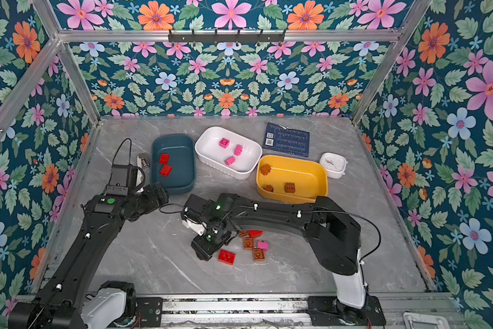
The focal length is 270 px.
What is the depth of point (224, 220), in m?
0.596
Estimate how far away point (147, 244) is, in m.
0.880
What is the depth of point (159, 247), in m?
0.866
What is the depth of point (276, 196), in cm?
93.7
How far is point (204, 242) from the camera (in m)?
0.747
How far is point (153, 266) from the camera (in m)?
0.832
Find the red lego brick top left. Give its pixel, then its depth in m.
(165, 171), 1.034 m
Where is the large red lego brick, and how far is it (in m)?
(225, 257), 0.839 m
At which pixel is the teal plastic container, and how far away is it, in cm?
(181, 171), 103.4 cm
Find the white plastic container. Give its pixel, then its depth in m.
(242, 163), 1.064 m
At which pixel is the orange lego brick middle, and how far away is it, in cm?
(248, 244), 86.4 cm
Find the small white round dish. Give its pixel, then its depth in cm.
(335, 164), 102.4 cm
